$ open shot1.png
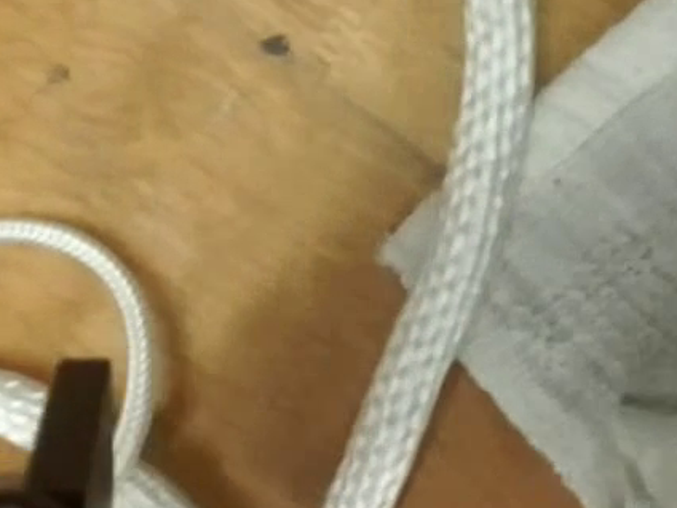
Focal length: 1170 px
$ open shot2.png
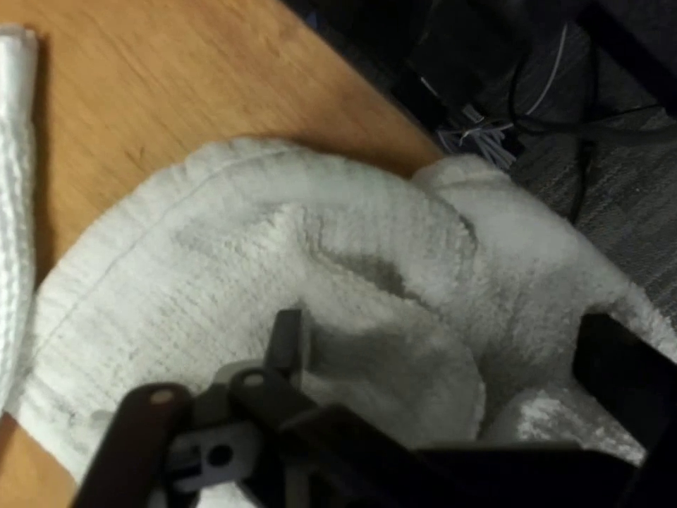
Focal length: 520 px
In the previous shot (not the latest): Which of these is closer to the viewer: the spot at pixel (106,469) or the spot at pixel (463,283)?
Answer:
the spot at pixel (106,469)
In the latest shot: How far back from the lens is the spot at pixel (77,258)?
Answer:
17.1 centimeters
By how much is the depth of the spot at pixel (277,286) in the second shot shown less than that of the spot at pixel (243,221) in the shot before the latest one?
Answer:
9.3 centimeters
